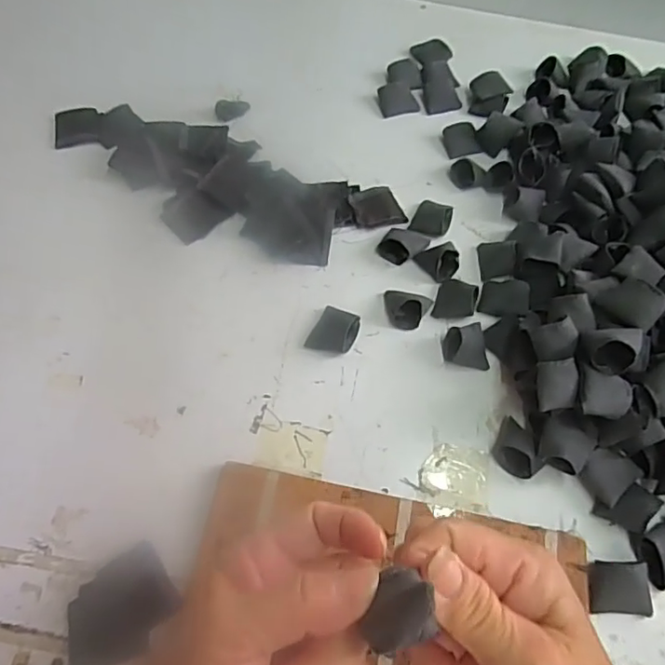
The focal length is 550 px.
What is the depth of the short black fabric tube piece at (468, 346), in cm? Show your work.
Edges: (441, 346), (486, 346)
Real span ~ 3.9 cm
Span in the image = 486 - 441 = 45 px
Depth = focal length * real span / span in the image = 550 * 3.9 / 45 = 47.7 cm
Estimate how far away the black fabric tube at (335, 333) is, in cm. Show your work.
Edges: (313, 326), (355, 341)
Real span ~ 3.9 cm
Span in the image = sqrt((355 - 313)**2 + (341 - 326)**2) = 45 px
Depth = focal length * real span / span in the image = 550 * 3.9 / 45 = 47.7 cm
